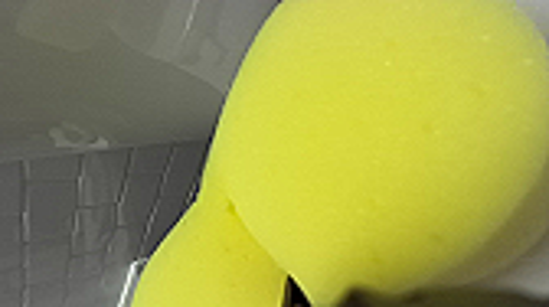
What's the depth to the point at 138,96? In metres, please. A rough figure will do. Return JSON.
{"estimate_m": 0.29}
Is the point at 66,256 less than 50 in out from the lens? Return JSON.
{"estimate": true}
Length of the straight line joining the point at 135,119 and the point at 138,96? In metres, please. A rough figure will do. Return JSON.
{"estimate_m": 0.03}
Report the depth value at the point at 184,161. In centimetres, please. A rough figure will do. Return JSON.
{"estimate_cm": 62}
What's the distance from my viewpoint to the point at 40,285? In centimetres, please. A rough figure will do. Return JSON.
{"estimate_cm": 62}
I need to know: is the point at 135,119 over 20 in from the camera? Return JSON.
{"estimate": false}
